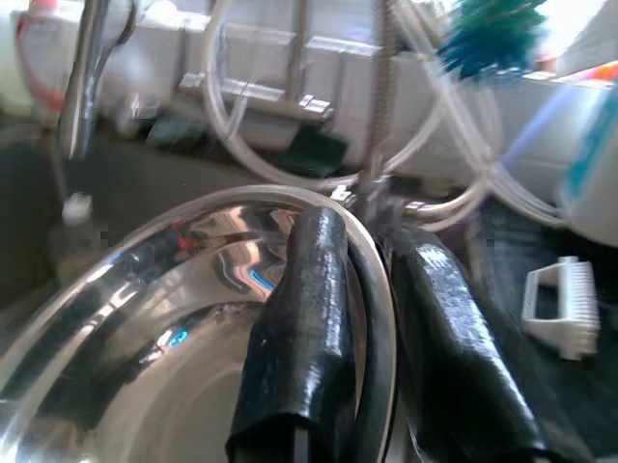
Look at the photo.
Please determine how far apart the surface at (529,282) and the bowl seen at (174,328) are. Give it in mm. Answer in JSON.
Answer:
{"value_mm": 239}
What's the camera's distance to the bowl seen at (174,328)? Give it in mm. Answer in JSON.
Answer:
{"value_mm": 173}
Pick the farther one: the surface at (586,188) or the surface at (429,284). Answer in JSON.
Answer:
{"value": "surface at (586,188)"}
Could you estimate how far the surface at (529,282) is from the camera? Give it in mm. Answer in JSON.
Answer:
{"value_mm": 275}
